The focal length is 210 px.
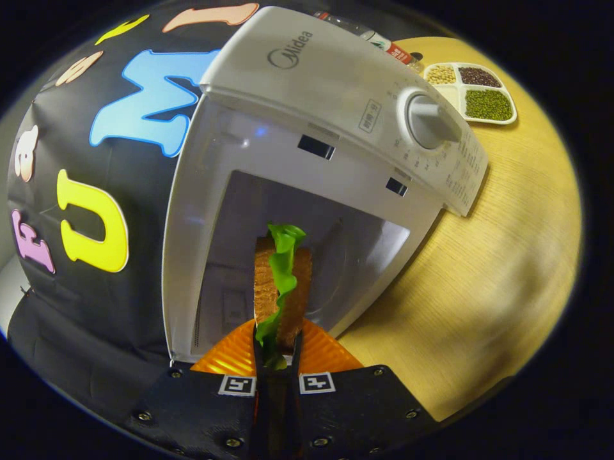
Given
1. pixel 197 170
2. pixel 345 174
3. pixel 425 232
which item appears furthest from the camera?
pixel 425 232

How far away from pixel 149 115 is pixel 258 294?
45.7 centimetres

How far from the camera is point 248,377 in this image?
57 millimetres

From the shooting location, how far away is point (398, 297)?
0.227m

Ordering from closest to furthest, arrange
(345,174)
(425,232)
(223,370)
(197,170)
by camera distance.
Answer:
(223,370), (197,170), (345,174), (425,232)

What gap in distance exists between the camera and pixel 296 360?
76 mm

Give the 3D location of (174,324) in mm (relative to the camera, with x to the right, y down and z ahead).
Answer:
(-112, 96, 132)

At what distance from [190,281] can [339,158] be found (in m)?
0.130

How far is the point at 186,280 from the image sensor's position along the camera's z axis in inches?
4.57

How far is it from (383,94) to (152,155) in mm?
431

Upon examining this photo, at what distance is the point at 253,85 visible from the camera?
0.209 feet

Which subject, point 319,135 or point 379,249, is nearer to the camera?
point 319,135

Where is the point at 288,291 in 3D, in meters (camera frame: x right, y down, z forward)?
(-0.009, 0.035, 0.098)

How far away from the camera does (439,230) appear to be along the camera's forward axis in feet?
0.661

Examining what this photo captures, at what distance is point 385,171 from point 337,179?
0.121 ft

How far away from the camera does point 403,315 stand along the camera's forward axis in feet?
0.688

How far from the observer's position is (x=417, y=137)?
0.095m

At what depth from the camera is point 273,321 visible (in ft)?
0.317

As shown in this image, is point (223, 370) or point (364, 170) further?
point (364, 170)

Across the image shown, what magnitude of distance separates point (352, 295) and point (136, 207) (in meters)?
0.464

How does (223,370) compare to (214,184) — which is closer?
(223,370)

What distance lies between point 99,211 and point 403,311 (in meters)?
0.637

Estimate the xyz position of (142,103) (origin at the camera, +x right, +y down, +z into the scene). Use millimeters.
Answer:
(-326, -315, 241)
